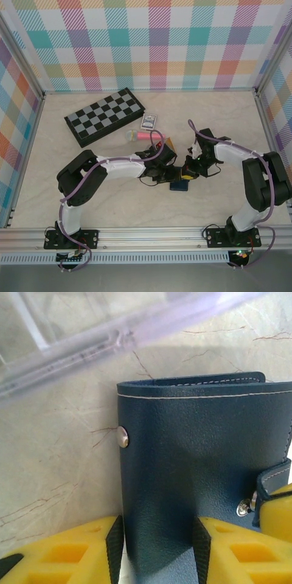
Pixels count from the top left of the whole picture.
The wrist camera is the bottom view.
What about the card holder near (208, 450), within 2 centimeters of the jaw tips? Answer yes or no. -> no
